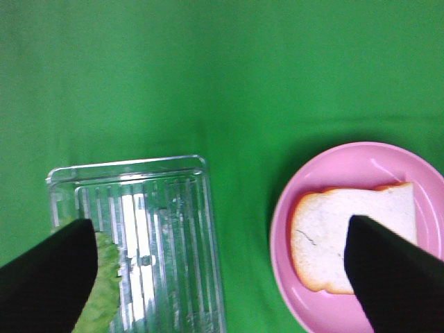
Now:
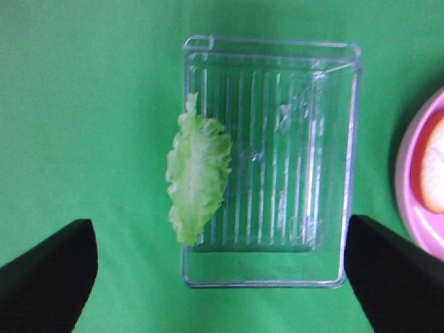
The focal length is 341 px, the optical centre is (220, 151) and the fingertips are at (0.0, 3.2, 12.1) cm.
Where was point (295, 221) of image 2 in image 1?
[192, 319]
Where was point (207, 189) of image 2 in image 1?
[96, 302]
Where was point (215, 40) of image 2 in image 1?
[76, 169]
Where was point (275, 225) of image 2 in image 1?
[172, 326]
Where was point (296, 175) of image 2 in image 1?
[185, 272]
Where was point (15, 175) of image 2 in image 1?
out of view
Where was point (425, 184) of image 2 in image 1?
[298, 264]
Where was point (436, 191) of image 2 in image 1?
[309, 270]
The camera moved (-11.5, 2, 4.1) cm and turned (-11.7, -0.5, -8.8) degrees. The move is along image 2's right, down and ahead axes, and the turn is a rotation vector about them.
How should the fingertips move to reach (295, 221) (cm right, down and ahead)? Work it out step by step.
In image 1: (192, 319)
Lens distortion: small
With the camera's turn undone = (192, 319) rotated by (11.7, 0.5, 8.8) degrees = (178, 234)
Shift in x = 178 - 295 = -117 px
Pixels from centre = 178 - 220 = -42 px
Depth = (focal length * move right - pixels from centre * move ahead) / shift = (341 * (-11.5) - (-42) * 4.1) / (-117) = (-3921.5 - (-172.2)) / (-117) = -3749.3 / (-117) = 32.0 cm
Right of the camera = (x - centre x) * depth / focal length = (295 - 220) * 32.0 / 341 = 7.0 cm
Down from the camera = (y - centre y) * depth / focal length = (221 - 151) * 32.0 / 341 = 6.6 cm
From the fingertips = (right, down, depth) - fingertips = (7.0, 6.6, 32.0) - (0.0, 3.2, 12.1) = (7.0, 3.4, 19.9) cm
Between the fingers? no
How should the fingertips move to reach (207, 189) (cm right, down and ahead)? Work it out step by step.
In image 1: (96, 302)
Lens distortion: small
With the camera's turn undone = (96, 302) rotated by (11.7, 0.5, 8.8) degrees = (91, 206)
Shift in x = 91 - 207 = -116 px
Pixels from centre = 91 - 220 = -129 px
Depth = (focal length * move right - pixels from centre * move ahead) / shift = (341 * (-11.5) - (-129) * 4.1) / (-116) = (-3921.5 - (-528.9)) / (-116) = -3392.6 / (-116) = 29.2 cm
Right of the camera = (x - centre x) * depth / focal length = (207 - 220) * 29.2 / 341 = -1.1 cm
Down from the camera = (y - centre y) * depth / focal length = (189 - 151) * 29.2 / 341 = 3.3 cm
From the fingertips = (right, down, depth) - fingertips = (-1.1, 3.3, 29.2) - (0.0, 3.2, 12.1) = (-1.1, 0.1, 17.1) cm
Between the fingers? no
